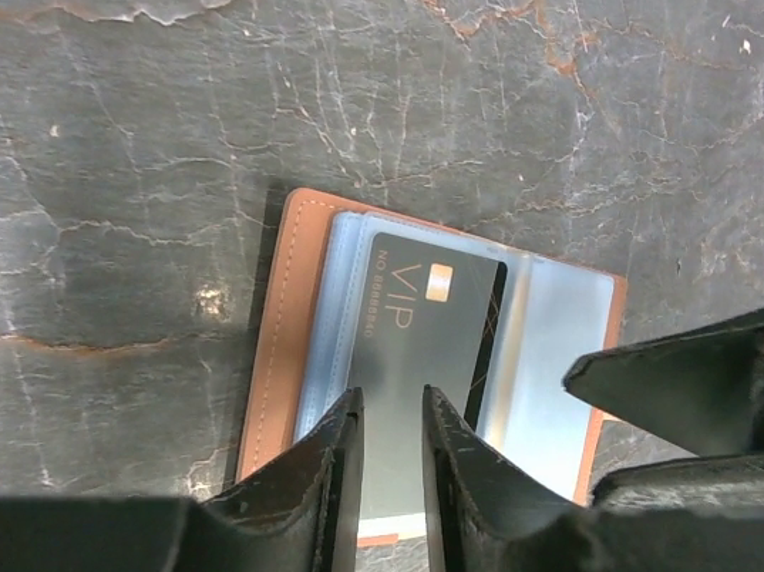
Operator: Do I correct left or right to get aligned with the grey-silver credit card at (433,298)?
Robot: Easy: right.
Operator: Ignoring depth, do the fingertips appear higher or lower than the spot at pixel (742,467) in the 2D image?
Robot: In the 2D image, the fingertips appear higher than the spot at pixel (742,467).
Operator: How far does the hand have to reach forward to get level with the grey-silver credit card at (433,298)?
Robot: About 3.6 cm along the axis.
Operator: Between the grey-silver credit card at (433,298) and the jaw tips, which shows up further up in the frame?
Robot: In the frame, the grey-silver credit card at (433,298) appears further up.
